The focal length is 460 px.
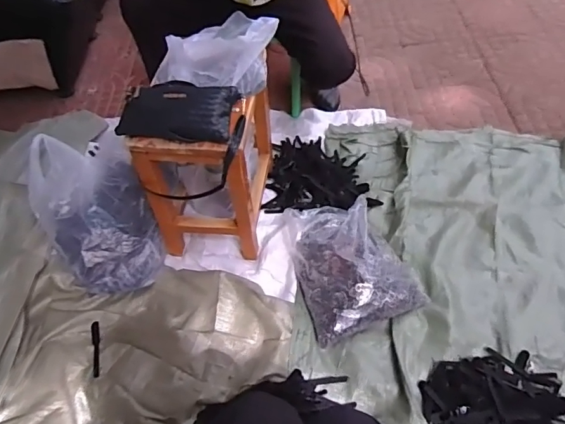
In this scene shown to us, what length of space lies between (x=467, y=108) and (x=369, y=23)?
54.1cm

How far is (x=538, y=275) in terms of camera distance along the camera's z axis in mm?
1004

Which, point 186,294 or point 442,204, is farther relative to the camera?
point 442,204

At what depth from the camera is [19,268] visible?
1.001m

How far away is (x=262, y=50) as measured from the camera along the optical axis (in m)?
0.905

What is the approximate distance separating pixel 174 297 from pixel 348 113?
0.730 m

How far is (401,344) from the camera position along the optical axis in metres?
0.913

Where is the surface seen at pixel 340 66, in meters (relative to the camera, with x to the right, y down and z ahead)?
(0.138, -0.346, 1.091)

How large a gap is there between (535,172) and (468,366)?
583 mm

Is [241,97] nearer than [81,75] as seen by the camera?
Yes

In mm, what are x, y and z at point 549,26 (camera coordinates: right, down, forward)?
(868, -601, 1511)

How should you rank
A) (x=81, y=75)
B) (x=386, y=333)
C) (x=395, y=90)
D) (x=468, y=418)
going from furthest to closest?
(x=81, y=75)
(x=395, y=90)
(x=386, y=333)
(x=468, y=418)

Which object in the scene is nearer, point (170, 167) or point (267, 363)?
point (267, 363)

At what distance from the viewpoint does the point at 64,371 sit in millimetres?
890

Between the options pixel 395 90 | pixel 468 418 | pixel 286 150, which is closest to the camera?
pixel 468 418

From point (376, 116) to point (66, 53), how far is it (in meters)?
0.964

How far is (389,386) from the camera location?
0.864 meters

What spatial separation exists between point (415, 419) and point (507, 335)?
0.891 feet

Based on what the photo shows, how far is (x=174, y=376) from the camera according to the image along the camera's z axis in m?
0.899

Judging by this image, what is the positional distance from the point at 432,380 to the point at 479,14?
1.302 m

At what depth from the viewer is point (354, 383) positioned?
0.875 m

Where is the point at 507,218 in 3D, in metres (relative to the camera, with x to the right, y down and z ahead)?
(0.538, 0.014, 1.109)

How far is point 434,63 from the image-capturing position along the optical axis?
1474 millimetres
